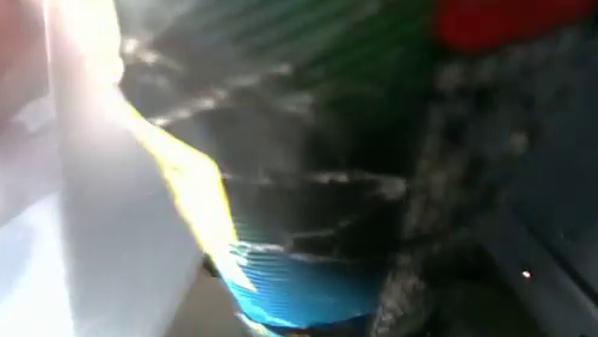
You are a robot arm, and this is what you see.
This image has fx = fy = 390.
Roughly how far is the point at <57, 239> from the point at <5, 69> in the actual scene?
15.8 cm
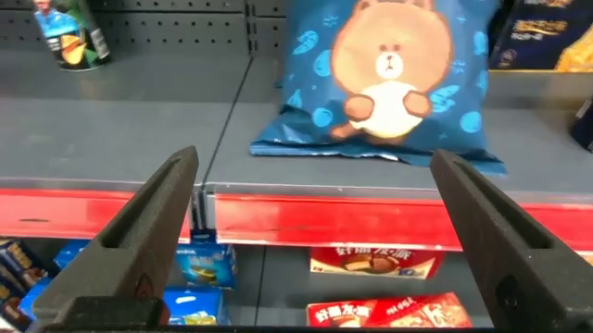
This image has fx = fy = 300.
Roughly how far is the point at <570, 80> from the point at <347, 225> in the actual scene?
35.8 cm
